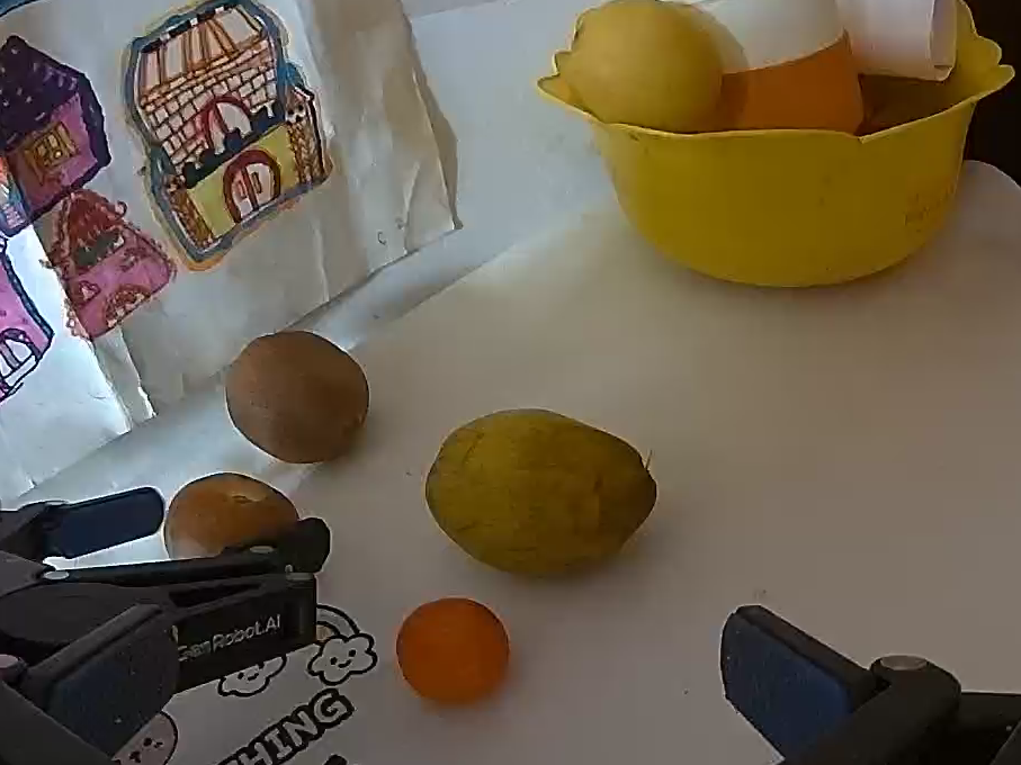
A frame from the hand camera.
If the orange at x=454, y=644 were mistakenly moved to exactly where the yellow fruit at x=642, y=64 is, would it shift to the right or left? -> Right
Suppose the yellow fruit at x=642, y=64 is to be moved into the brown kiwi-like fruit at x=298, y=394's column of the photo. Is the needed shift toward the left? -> Yes
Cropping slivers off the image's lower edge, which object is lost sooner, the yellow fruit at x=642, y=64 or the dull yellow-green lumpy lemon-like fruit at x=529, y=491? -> The dull yellow-green lumpy lemon-like fruit
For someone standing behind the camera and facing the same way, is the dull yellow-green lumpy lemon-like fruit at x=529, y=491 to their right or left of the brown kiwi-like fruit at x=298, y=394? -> Right
